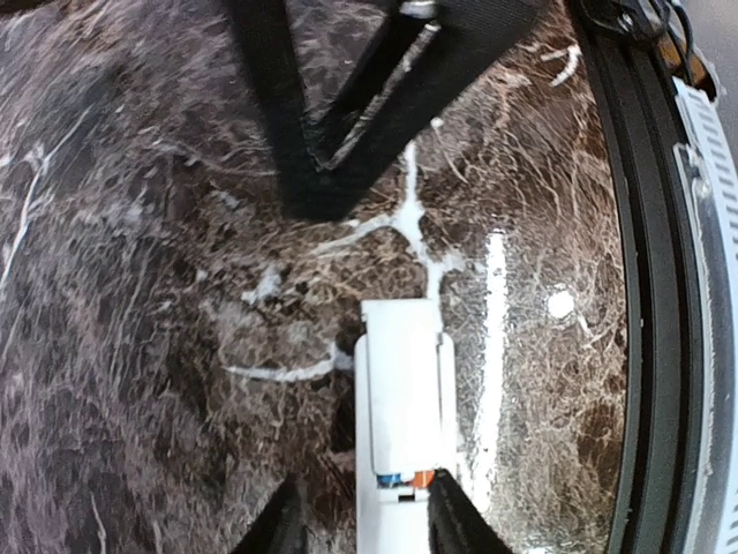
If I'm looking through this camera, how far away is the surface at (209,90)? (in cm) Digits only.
19.2
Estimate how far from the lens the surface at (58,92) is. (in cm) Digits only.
19.7
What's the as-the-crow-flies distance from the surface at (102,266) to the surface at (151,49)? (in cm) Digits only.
15.0
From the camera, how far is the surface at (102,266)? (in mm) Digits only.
165
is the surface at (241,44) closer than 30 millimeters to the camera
No.
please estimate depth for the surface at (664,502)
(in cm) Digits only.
13.5
